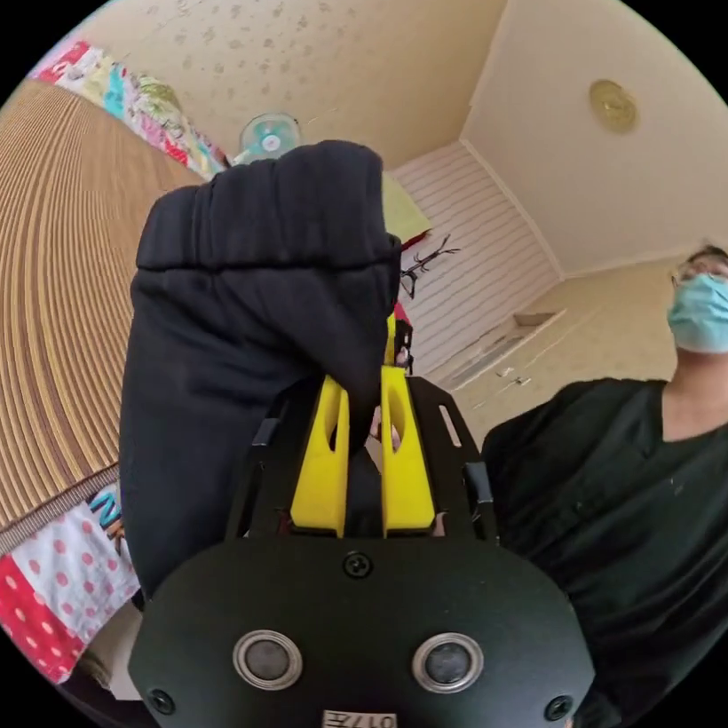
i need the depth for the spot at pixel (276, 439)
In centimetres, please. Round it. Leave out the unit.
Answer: 8
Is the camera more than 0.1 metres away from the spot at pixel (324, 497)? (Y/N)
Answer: N
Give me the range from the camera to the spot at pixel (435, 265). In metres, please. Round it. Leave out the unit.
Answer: 2.59
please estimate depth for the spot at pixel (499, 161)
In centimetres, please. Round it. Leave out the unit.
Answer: 208
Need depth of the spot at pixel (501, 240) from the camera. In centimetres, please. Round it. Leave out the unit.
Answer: 248
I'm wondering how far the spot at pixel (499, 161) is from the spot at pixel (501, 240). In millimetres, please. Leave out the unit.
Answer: 987
